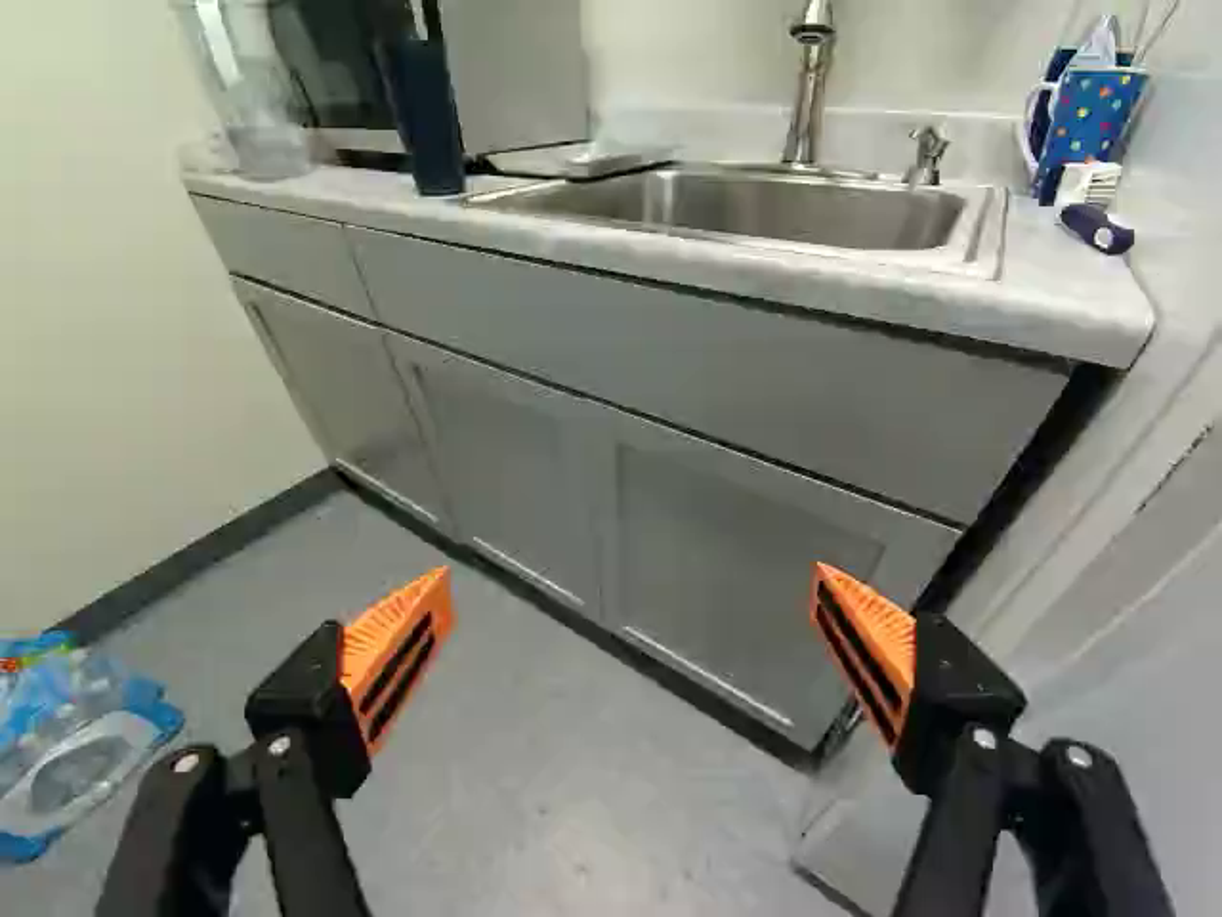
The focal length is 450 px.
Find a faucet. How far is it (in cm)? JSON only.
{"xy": [812, 81], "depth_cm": 66.2}
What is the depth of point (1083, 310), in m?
0.291
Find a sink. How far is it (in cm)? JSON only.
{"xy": [802, 209], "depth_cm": 73.4}
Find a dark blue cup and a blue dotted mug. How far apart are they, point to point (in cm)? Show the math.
Dark blue cup: at (422, 115), depth: about 56.7 cm
Blue dotted mug: at (1093, 119), depth: about 50.5 cm
Difference in the image plane: about 81.1 cm
Depth difference = 56.7 - 50.5 = 6.2 cm
Straight-line distance = sqrt(difference in the image plane^2 + depth difference^2) = sqrt(81.1^2 + 6.2^2) = 81.3 cm
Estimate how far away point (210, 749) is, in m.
0.105
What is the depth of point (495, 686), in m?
0.910
